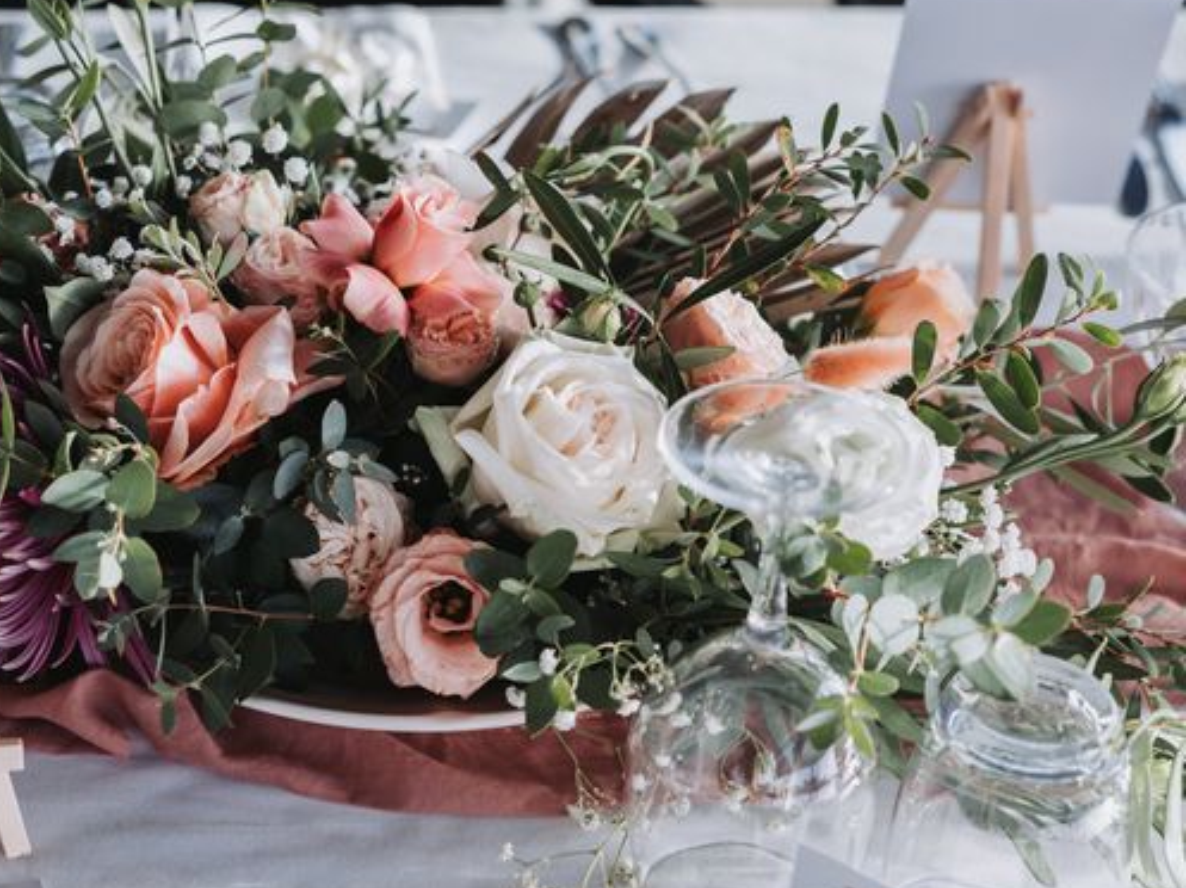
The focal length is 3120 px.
1. I'd like to know the width of the pink rose at (184,371).
A. 14in
B. 4in
C. 28in
D. 7in
B
2. Determine the physical width of the white rose at (566,442). Measure in inches. Round it.
3in.
3. So how far away from us is the pink rose at (184,371) in this picture?
A. 21in
B. 161in
C. 82in
D. 41in
D
